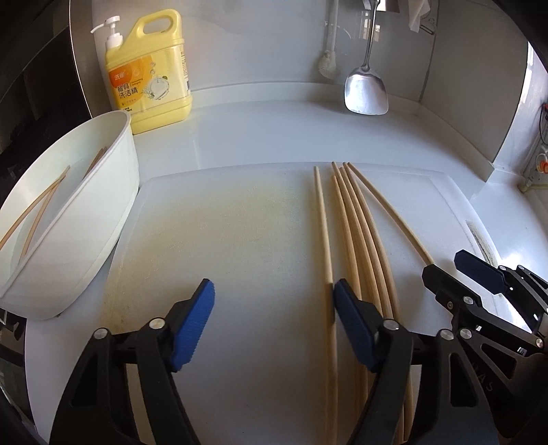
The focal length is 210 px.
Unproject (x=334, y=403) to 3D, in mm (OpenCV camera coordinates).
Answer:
(32, 94, 80)

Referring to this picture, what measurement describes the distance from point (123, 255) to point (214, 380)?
0.118m

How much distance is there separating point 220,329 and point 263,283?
39mm

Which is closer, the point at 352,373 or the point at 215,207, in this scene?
the point at 352,373

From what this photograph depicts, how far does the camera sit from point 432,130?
1.145 feet

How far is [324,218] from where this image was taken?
0.159 m

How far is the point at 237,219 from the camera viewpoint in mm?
158

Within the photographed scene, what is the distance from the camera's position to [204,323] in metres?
0.092

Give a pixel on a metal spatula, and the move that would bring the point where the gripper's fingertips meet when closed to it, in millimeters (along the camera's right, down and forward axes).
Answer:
(366, 92), offset (168, -280, 163)

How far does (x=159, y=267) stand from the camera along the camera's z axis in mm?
132

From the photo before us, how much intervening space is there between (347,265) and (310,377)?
2.99 inches

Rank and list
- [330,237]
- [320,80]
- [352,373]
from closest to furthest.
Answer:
[352,373] < [330,237] < [320,80]

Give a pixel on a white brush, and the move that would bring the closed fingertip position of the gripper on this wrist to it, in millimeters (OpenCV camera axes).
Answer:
(329, 65), offset (107, -350, 174)

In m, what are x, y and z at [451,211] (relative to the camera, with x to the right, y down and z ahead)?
(0.198, -0.019, 0.171)

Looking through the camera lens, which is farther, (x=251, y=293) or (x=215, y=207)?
(x=215, y=207)

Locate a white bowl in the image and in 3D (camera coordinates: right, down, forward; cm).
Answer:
(113, 192), at (-12.8, -2.9, 12.9)

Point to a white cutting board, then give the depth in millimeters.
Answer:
(223,240), 147 millimeters

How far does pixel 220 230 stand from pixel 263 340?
0.084 m

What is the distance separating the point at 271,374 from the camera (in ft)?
0.307

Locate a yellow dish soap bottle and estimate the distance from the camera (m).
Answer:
(151, 72), 0.215 m

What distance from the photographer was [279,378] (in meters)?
0.092

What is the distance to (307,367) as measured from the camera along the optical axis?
3.76 inches
